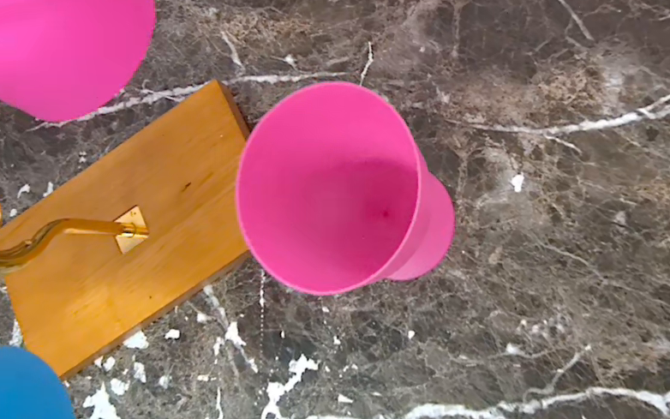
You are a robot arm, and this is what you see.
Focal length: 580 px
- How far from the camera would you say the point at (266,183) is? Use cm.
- ~27.2 centimetres.
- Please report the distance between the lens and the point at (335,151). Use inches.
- ~12.0 inches.
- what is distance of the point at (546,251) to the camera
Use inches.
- ~14.6 inches.
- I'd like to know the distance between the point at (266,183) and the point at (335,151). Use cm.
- ~4.9 centimetres.
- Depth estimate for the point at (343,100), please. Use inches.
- ~10.2 inches.
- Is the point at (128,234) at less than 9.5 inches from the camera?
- No.
